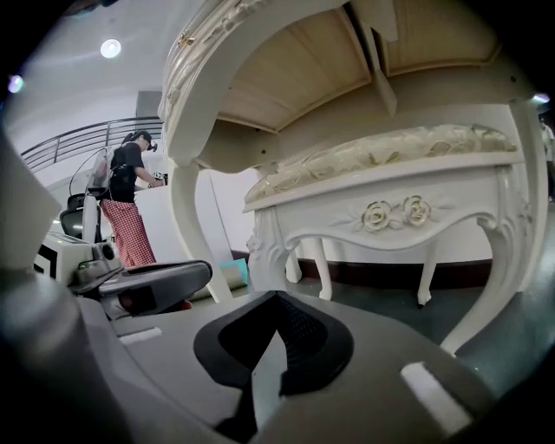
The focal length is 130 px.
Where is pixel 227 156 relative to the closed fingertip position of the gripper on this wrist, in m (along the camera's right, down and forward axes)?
(-0.153, -0.272, 0.271)

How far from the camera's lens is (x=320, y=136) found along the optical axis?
1.084ft

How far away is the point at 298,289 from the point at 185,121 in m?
0.632

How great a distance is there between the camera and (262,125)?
1.066ft

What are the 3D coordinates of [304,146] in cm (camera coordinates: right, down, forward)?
(8.6, -24.9, 37.3)

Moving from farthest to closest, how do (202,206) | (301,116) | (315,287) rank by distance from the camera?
(202,206) > (315,287) > (301,116)

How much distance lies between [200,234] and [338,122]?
0.469 metres

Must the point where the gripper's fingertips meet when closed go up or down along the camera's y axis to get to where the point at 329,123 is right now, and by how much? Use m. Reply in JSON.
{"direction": "up", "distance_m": 0.334}

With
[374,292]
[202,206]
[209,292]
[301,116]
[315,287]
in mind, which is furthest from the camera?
[202,206]

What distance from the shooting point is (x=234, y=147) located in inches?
15.53

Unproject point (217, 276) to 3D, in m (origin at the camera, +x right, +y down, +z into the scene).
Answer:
(-0.162, 0.139, 0.322)

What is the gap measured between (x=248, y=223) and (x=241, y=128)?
1.734 feet

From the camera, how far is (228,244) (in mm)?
1128

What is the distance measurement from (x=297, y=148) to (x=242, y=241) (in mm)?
734

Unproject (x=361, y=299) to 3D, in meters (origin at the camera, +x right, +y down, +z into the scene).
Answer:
(0.293, 0.263, 0.376)

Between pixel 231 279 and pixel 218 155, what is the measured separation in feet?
1.958

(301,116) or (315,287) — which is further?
(315,287)

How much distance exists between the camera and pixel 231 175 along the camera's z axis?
2.580 feet

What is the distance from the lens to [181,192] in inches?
10.50

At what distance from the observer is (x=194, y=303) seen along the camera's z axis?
58.0 cm

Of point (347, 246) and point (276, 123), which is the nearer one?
point (276, 123)

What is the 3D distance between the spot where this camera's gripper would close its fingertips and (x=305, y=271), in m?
0.547

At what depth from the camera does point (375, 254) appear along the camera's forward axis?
37.9 cm

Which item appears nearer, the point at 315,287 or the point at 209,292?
the point at 315,287

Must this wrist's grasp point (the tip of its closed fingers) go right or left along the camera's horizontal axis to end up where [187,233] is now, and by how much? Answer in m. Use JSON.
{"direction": "left", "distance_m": 0.211}

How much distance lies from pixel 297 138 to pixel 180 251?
3.409ft

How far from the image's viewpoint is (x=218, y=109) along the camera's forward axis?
13.0 cm
